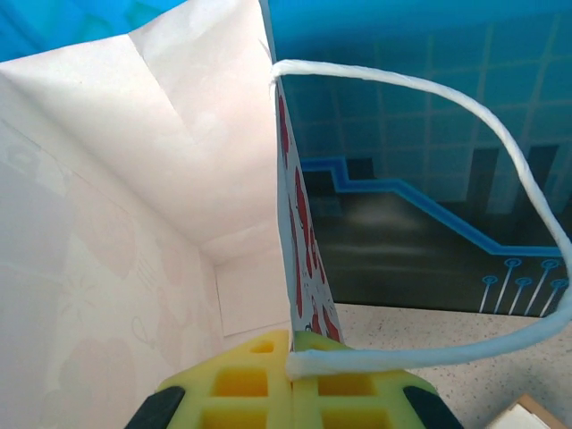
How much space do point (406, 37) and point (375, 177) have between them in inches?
5.46

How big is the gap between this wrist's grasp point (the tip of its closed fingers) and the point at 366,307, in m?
0.485

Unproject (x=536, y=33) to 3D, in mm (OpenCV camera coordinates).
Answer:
(167, -123, 231)

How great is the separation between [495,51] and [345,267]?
0.316 metres

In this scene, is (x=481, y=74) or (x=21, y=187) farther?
(x=481, y=74)

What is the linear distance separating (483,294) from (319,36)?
39.5 centimetres

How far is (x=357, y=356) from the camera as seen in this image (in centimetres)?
7.4

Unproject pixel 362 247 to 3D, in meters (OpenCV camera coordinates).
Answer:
(0.096, 0.037, 0.448)

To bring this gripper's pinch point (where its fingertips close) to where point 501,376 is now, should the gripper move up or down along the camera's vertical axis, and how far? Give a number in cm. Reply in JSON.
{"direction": "down", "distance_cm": 16.7}

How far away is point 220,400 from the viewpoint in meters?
0.059

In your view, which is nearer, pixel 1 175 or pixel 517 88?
pixel 1 175

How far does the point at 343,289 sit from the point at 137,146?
1.342 ft

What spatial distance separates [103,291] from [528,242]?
0.408m

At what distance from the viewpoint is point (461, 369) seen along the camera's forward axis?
18.00 inches

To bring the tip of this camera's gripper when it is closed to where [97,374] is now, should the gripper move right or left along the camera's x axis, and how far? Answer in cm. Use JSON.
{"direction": "left", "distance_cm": 8.7}

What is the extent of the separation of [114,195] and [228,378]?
0.161 meters

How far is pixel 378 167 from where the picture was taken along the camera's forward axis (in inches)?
13.72

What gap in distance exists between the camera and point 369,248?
44.7 cm

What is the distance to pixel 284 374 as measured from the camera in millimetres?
68

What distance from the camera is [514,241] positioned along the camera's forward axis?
15.00 inches

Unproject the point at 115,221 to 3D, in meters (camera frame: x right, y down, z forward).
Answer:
(-0.097, 0.002, 0.196)

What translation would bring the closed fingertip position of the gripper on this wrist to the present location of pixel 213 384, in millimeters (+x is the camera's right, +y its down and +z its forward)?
(-15, -3, -28)

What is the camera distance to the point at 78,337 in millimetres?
150

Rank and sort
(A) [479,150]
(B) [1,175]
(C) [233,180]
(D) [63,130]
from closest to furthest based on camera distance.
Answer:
1. (B) [1,175]
2. (D) [63,130]
3. (C) [233,180]
4. (A) [479,150]

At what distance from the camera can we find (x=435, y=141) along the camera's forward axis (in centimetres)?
31.1

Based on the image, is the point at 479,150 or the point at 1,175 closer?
the point at 1,175

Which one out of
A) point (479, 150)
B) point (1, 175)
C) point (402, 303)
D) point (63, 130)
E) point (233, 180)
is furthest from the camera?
point (402, 303)
